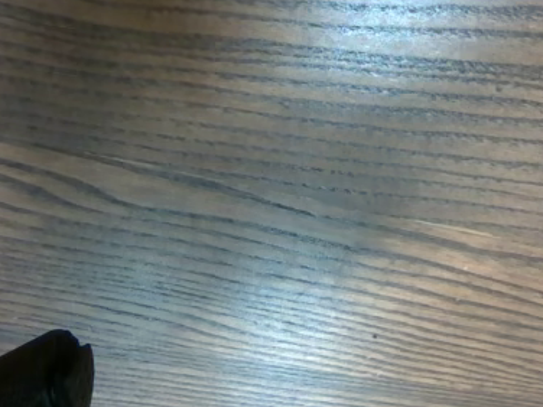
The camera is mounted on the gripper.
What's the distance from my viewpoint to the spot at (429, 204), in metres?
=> 0.160 metres
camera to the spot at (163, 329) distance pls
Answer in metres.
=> 0.181 metres
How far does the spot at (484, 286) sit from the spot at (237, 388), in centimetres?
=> 10.7 centimetres
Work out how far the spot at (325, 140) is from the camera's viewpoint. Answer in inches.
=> 5.9 inches
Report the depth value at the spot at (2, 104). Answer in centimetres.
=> 14.5 centimetres
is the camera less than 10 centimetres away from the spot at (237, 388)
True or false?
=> False
